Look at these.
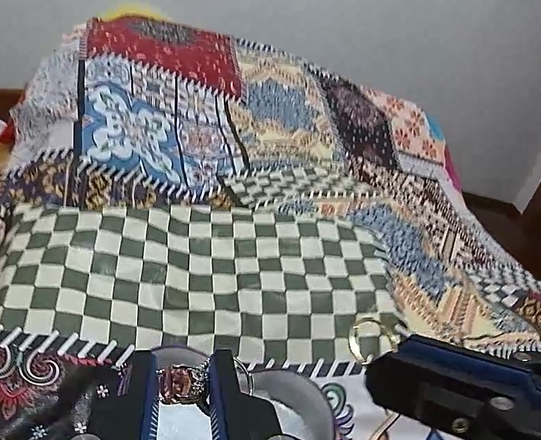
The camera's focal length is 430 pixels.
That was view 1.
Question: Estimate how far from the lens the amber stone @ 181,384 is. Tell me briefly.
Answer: The amber stone @ 181,384 sits about 12cm away.

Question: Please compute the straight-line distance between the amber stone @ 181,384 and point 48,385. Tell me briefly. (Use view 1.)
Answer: 9cm

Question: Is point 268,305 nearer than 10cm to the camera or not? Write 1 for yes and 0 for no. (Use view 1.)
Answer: 0

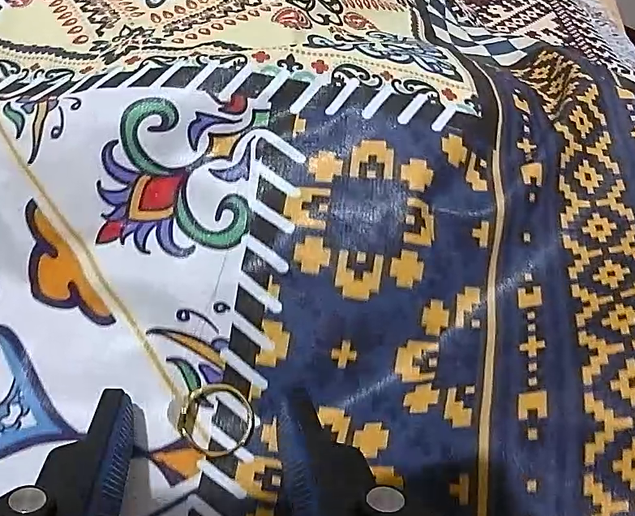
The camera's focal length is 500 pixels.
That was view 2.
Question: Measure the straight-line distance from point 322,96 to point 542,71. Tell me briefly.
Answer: Roughly 11cm.

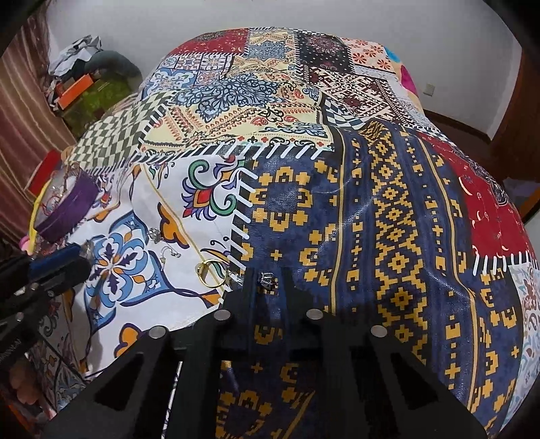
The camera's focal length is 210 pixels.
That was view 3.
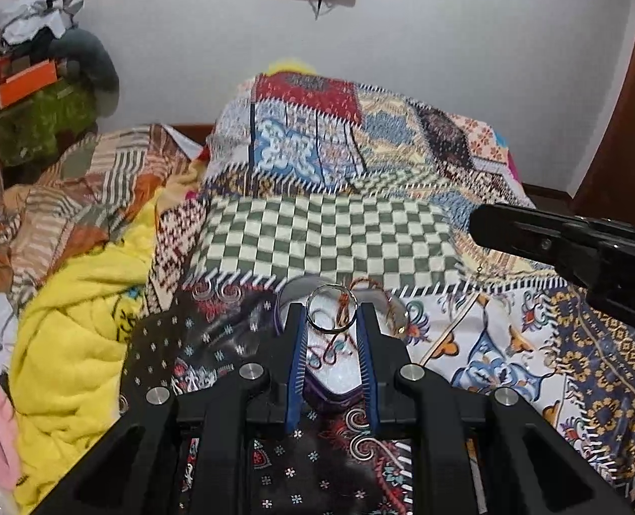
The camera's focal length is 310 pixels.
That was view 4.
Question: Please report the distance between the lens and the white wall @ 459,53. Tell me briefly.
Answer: About 115cm.

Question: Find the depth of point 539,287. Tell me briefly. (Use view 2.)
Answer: Looks like 13cm.

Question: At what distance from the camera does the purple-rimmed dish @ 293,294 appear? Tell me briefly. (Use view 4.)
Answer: 23cm.

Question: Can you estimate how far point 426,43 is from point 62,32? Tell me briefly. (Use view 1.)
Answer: The distance is about 133cm.

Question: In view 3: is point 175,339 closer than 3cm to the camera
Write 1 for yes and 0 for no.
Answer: 0

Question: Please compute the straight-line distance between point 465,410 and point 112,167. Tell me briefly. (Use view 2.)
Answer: I get 11cm.

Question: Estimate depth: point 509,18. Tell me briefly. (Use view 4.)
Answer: About 97cm.

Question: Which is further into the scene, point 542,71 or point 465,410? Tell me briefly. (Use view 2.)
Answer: The more distant is point 542,71.

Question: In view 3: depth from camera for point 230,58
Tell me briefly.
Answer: Point 230,58 sits about 42cm away.

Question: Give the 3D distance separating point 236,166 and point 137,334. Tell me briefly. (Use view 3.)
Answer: approx 14cm

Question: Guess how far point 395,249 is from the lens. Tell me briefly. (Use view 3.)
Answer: 9cm, roughly.

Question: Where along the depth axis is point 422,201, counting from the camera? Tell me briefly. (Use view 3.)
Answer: It's roughly 9cm from the lens.

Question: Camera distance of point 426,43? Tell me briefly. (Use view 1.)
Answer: About 152cm.

